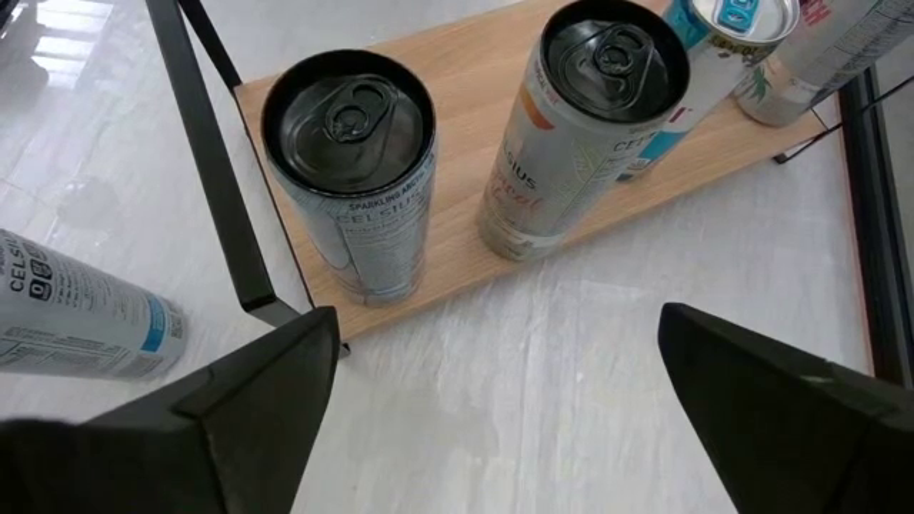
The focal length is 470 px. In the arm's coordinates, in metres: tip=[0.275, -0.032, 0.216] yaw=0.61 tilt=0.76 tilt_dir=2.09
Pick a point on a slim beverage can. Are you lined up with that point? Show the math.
Slim beverage can: pixel (849, 30)
Spot straight below the gripper: (444, 411)
Offset right in the image ≈ 0.228 m
Offset up in the image ≈ 0.203 m
Image right, in the arm's axes = (cos(yaw), sin(yaw)) = (cos(0.61), sin(0.61)) = (0.820, 0.573)
Image up, in the arm's axes = (-sin(yaw), cos(yaw)) = (-0.573, 0.820)
Move = offset right × image right + offset up × image up = 0.228 × (0.820, 0.573) + 0.203 × (-0.573, 0.820) = (0.071, 0.297) m
Goal = tip + move = (0.275, -0.032) + (0.071, 0.297) = (0.346, 0.265) m
Length of the move = √(0.071² + 0.297²) = 0.305 m
Lined up (within 0.02 m)? 0.305 ≥ 0.02, so no
